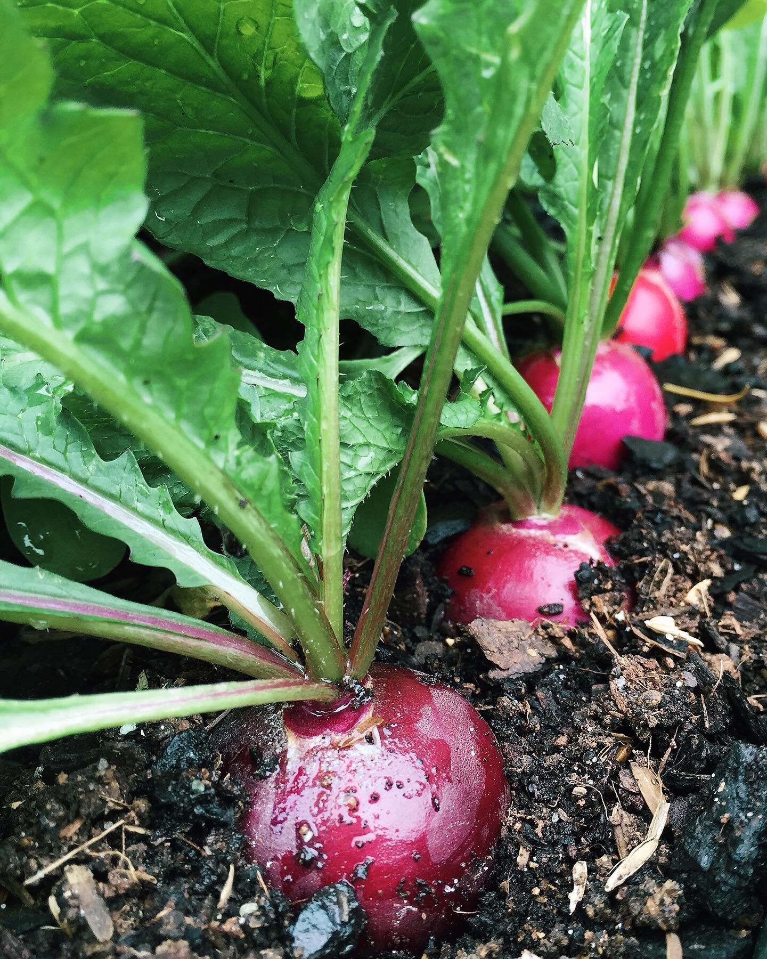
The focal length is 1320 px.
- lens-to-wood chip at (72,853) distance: 17.1 centimeters.
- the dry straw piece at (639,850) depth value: 18.3 centimeters.
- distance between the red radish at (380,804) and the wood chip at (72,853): 4.0 centimeters.
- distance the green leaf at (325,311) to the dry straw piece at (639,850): 8.6 centimeters.
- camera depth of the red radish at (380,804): 17.4 centimeters.
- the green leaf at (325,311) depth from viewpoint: 17.5 centimeters.
